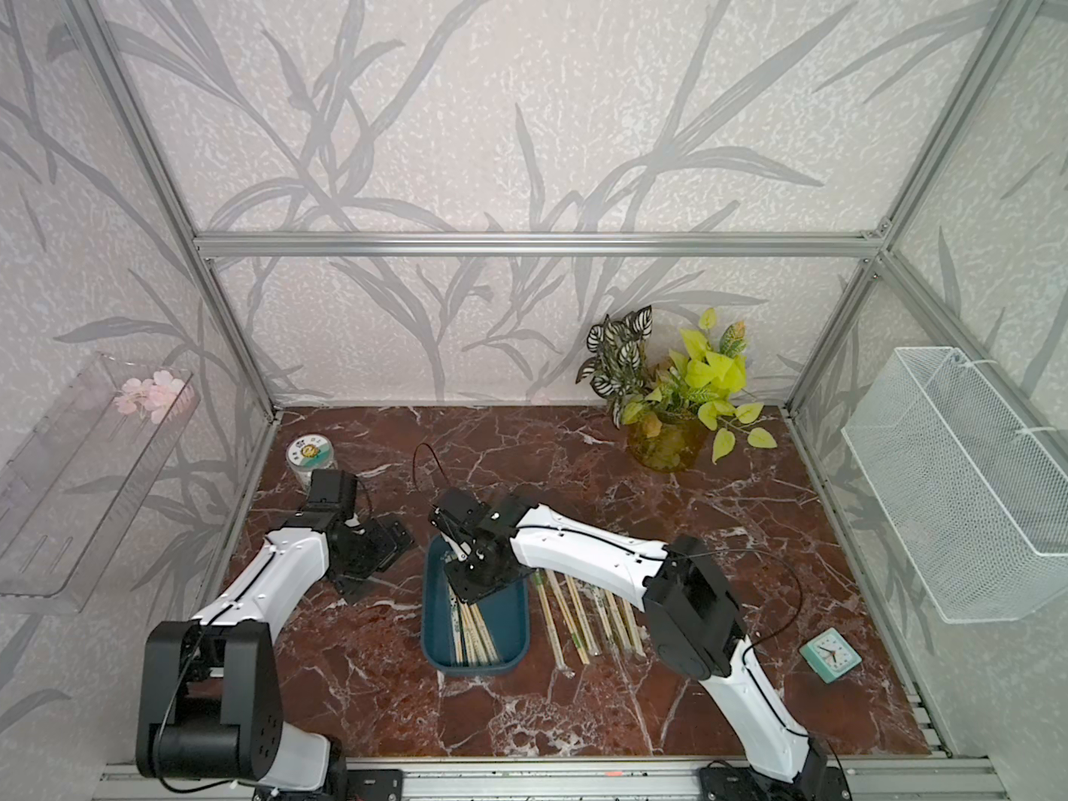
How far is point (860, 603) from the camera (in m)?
0.938
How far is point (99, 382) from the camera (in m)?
0.785
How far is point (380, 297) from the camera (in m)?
1.065
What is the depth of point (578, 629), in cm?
90.5
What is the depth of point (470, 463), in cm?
112.6
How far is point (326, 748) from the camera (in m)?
0.652
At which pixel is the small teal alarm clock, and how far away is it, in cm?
(828, 652), 86.0 cm
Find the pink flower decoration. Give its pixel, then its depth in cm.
(162, 394), 77.2 cm
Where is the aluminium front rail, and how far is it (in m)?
(898, 799), 0.764 m
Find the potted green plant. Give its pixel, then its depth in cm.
(664, 406), 98.1 cm
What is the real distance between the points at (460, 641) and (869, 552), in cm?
77.7
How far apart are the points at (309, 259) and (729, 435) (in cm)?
79.9
